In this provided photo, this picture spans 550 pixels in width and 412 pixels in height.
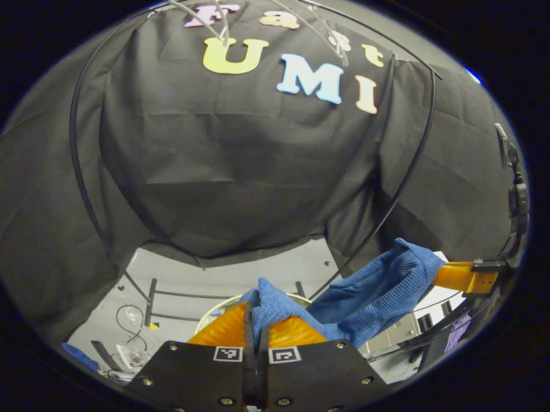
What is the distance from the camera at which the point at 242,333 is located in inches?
3.17

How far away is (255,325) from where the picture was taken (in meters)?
0.09

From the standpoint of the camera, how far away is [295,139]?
42.3 cm

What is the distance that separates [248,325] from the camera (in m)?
0.09

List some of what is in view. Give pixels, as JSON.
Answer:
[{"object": "blue garment", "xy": [366, 291]}, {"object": "laundry hamper", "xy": [223, 303]}]
